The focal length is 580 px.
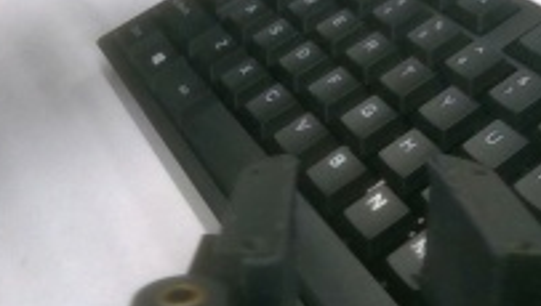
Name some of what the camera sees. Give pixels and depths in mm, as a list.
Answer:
- black keyboard [494, 67]: 174 mm

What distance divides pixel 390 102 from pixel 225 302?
0.409ft

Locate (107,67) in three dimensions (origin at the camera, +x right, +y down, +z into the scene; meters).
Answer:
(-0.071, -0.037, 0.260)

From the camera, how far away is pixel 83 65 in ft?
0.87

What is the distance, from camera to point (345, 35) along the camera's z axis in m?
0.20

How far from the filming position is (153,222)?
7.81 inches

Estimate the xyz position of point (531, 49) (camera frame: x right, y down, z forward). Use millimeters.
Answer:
(80, -32, 173)

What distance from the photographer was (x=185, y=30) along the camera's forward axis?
231 millimetres

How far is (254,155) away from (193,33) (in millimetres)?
71

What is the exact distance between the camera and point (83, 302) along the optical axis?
0.606 feet

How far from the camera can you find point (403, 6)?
0.20 metres

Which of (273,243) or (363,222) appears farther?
(363,222)

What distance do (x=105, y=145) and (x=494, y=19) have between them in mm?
150

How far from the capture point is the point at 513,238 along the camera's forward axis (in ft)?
0.24

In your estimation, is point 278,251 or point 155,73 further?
point 155,73

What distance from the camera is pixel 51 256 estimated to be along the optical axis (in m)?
0.20

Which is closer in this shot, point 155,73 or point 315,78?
point 315,78

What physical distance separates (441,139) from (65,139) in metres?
0.15
